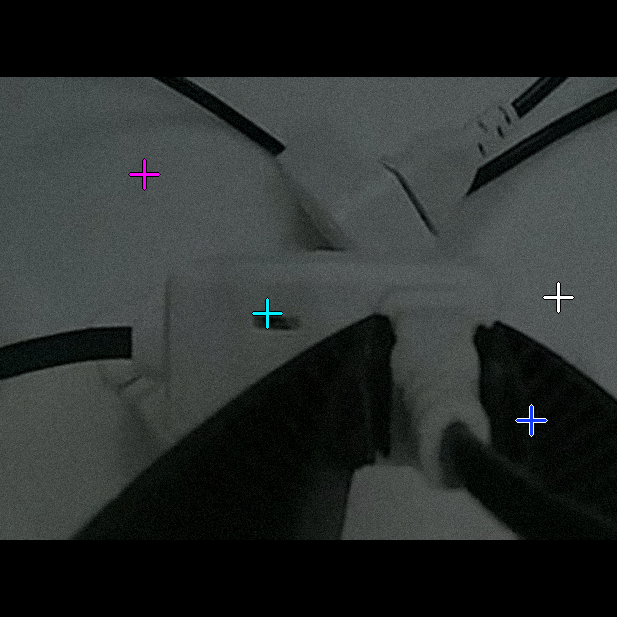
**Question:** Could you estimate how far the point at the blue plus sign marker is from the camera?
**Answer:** 4.3in

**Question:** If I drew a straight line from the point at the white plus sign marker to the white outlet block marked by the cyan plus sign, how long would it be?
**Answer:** 4.2in

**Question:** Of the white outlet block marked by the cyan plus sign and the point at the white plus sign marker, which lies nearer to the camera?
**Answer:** the white outlet block marked by the cyan plus sign

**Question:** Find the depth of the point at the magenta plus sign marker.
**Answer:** 12.3in

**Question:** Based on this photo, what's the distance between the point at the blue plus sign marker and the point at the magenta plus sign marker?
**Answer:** 8.8in

